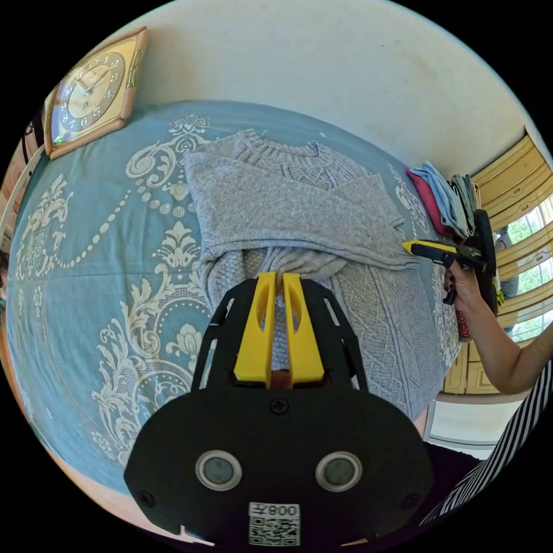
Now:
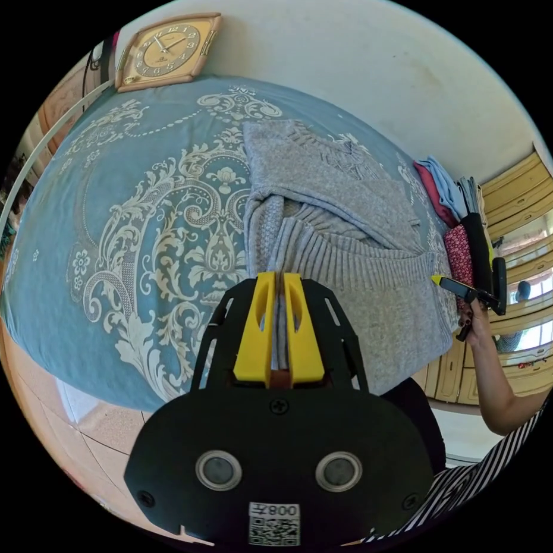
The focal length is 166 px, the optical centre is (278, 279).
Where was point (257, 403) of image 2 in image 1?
on the gripper
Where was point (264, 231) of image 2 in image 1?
hidden
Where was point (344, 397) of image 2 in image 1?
on the gripper
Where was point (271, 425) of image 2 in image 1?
on the gripper
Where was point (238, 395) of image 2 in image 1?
on the gripper
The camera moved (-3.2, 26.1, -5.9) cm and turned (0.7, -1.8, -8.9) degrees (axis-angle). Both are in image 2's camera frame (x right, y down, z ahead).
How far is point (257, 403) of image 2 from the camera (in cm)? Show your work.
Same point in image 1: it moves with the camera, so can't triangulate
Depth ≈ 4.8 cm
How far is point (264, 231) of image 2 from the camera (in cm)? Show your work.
Same point in image 1: hidden, so can't triangulate
Depth ≈ 23.9 cm
